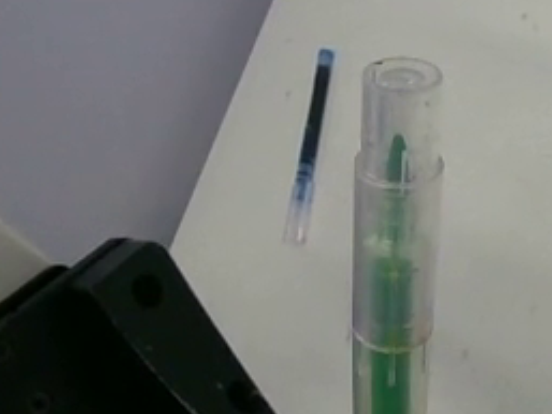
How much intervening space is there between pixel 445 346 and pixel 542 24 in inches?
7.09

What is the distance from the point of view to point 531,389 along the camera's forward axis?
1.260 ft

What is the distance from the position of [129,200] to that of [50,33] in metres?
0.149

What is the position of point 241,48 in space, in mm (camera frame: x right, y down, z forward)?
(-27, -133, 752)

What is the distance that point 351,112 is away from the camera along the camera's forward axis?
57.4 cm

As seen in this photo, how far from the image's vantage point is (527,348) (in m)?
0.394

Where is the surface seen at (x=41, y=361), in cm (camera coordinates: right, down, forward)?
(-5.0, 3.4, 18.8)

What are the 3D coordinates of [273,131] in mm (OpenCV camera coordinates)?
(0, -55, 650)

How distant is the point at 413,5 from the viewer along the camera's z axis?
55.0 centimetres

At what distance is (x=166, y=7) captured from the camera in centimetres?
71.5

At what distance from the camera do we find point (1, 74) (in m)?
0.678

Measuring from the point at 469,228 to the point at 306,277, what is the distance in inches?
5.69

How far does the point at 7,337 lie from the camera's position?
0.186 m

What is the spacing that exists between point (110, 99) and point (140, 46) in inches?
1.94

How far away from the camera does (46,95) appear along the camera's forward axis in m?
0.697

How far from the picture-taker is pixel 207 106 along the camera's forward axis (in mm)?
756

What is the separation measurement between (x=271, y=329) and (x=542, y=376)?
0.236 m
